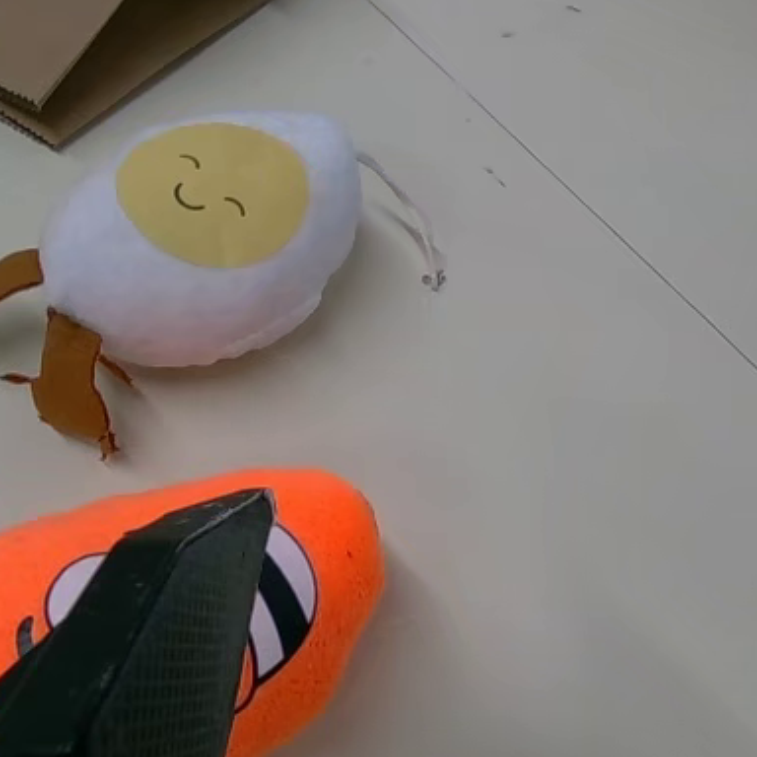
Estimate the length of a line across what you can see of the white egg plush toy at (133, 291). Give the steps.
Physical size ≈ 12.0 cm
Endpoints: (9, 381), (348, 137)
Size in the image = sqrt((348 - 9)^2 + (381 - 137)^2) = 418 px
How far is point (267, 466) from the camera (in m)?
0.218
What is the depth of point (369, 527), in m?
0.179
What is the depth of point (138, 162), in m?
0.209
